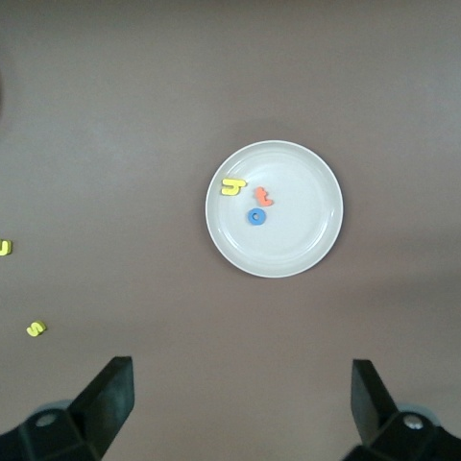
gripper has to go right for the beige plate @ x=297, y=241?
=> Yes
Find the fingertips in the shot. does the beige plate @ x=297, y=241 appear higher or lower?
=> The beige plate @ x=297, y=241 is higher in the shot.
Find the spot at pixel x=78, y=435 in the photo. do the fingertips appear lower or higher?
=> In the photo, the fingertips appear higher than the spot at pixel x=78, y=435.
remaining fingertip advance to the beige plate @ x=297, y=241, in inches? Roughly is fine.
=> Roughly 16 in ahead of the tips.
